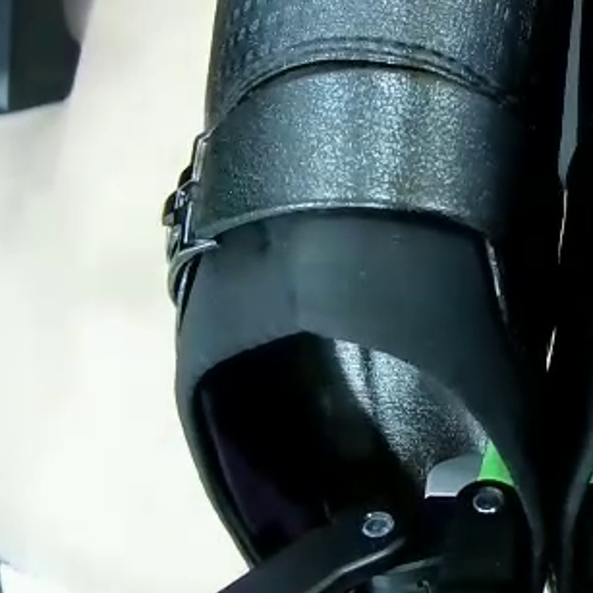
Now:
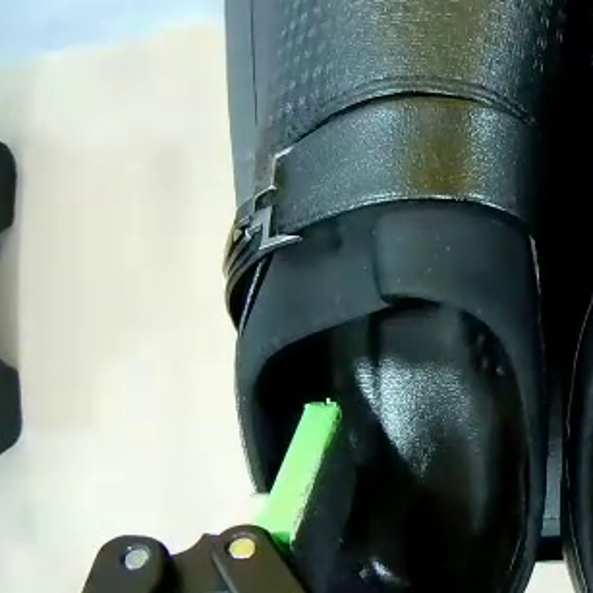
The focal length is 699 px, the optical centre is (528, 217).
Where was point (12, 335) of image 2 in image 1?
[84, 18]
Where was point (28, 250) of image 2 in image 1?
out of view
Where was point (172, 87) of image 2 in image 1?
out of view
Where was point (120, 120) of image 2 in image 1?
out of view
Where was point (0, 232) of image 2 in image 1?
out of view
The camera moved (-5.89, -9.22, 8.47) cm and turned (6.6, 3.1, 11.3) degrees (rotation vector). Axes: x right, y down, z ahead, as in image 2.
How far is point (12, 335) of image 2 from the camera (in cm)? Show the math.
Same point in image 1: (84, 18)
Lens distortion: too large to triangulate
Depth ≈ 30.9 cm
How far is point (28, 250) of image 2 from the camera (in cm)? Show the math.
Same point in image 1: out of view, so can't triangulate
Depth ≈ 31.2 cm
